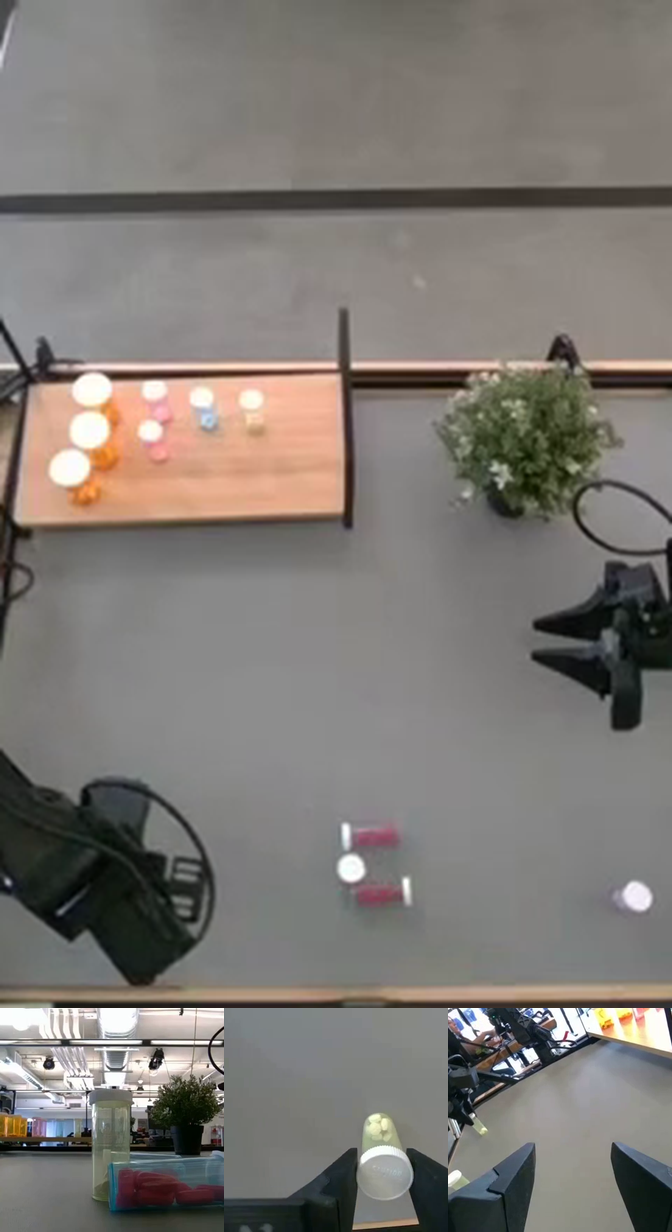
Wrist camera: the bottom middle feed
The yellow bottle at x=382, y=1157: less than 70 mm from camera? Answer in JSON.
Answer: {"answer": false}
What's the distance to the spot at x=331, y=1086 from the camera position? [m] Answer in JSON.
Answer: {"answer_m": 0.146}
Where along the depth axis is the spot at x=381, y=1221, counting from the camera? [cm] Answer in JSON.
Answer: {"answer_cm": 19.3}
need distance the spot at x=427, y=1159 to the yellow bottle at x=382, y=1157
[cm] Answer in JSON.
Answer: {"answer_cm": 2.1}
